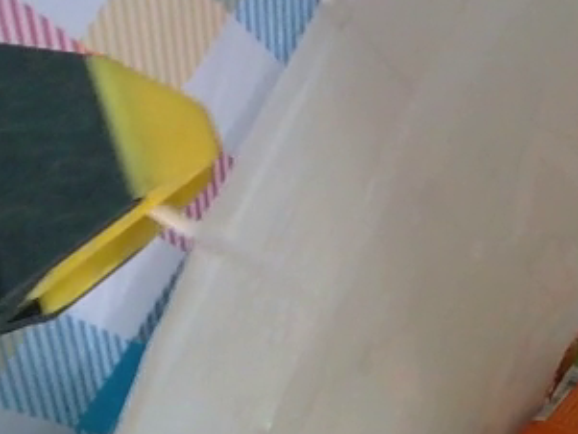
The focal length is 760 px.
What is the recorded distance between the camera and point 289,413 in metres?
0.226

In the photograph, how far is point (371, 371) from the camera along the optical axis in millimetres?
255

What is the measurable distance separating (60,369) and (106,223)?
1.535ft

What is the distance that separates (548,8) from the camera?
0.832 feet

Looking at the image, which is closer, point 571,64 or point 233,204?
point 233,204

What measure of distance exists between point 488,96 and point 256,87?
38.8 centimetres

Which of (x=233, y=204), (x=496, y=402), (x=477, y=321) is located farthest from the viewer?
(x=496, y=402)

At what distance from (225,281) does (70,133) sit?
5.7 cm

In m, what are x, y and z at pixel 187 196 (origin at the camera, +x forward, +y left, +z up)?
(0.196, 0.026, 0.005)

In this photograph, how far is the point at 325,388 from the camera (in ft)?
0.781

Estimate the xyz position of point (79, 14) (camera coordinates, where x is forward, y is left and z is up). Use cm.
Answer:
(51.9, 13.9, 13.4)

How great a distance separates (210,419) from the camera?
202mm

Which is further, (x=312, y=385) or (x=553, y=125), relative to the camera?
(x=553, y=125)

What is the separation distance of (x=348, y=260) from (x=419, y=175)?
0.039m

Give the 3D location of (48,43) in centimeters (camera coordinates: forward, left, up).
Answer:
(51.2, 15.8, 11.4)

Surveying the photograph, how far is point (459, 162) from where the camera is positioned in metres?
0.259

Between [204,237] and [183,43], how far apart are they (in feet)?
1.314

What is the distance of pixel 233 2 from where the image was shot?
58.9 centimetres

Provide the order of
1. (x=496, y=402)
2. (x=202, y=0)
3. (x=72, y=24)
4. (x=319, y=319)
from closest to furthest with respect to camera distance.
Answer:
(x=319, y=319) → (x=496, y=402) → (x=72, y=24) → (x=202, y=0)

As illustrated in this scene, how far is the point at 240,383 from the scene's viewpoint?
21.0 cm

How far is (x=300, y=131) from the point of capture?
212mm

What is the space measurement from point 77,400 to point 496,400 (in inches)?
15.78

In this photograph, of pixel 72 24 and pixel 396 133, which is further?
pixel 72 24
